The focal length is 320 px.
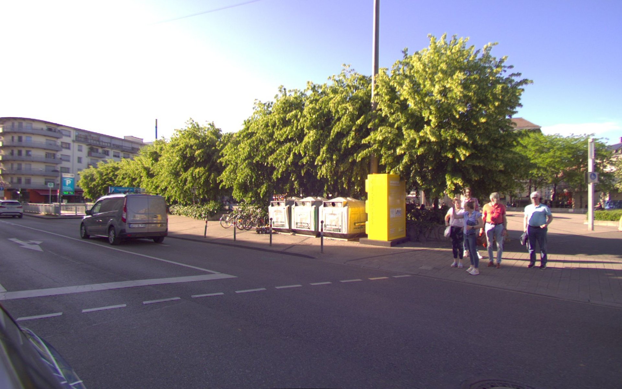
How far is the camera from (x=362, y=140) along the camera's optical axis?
13.6 m

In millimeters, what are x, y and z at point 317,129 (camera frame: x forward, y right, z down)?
(14517, 505, -2786)

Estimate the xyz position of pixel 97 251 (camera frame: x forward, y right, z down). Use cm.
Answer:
(970, -627, 168)

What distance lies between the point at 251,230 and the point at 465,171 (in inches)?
426

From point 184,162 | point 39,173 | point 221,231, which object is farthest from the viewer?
point 39,173

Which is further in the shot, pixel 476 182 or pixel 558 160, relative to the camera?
pixel 558 160

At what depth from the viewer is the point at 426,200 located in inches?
485

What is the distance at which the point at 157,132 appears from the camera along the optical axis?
3805 centimetres

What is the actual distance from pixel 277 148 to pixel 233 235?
4.59 metres

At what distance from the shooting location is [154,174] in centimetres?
3604

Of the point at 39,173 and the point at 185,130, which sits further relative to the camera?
the point at 39,173

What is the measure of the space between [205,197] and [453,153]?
19.4 m

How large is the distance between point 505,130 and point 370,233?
20.4 ft

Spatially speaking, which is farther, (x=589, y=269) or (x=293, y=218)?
(x=293, y=218)

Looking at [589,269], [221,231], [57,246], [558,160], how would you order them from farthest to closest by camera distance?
[558,160]
[221,231]
[57,246]
[589,269]

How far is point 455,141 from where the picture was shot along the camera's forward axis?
1013 cm

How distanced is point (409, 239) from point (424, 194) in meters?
2.49

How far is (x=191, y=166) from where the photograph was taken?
2610 centimetres

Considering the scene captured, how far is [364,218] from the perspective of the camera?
12.8m

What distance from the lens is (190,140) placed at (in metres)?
26.2

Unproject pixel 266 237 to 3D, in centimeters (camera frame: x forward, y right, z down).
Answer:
(1393, -172, 186)

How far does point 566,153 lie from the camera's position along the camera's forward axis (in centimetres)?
4813

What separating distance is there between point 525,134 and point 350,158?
6283 millimetres
